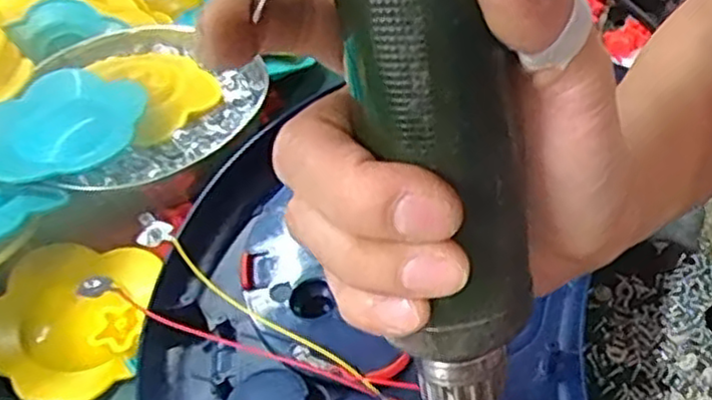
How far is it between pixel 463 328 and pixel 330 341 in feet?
0.493

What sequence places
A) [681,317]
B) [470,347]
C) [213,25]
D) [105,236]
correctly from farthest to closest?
[105,236] → [681,317] → [470,347] → [213,25]

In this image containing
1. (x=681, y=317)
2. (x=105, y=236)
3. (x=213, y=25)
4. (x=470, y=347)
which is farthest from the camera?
(x=105, y=236)

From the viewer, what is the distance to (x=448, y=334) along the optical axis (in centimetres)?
17.6

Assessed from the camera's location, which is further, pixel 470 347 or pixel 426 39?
pixel 470 347

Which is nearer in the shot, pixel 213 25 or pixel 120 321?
pixel 213 25

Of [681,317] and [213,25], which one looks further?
[681,317]

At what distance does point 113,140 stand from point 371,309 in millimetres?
250

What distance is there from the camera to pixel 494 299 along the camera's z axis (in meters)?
0.175

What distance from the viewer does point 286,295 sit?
343 millimetres

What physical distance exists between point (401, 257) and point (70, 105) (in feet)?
0.964

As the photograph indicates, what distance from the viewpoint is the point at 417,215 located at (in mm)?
155

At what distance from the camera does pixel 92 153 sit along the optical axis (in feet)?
1.258

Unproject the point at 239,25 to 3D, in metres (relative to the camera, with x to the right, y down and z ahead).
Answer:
(-0.023, -0.036, 0.151)

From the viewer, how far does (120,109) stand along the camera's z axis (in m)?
0.398

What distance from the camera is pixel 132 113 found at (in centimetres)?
39.5

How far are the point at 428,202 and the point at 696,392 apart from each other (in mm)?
230

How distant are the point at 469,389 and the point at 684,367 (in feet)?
0.596

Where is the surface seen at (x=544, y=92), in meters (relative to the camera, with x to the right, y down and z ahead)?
(0.047, -0.027, 0.168)

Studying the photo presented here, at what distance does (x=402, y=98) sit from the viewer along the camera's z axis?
0.154m

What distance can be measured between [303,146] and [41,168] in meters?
0.247

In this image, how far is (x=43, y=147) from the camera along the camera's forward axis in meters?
0.388

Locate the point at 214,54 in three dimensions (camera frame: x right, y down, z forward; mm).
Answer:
(-27, -30, 150)
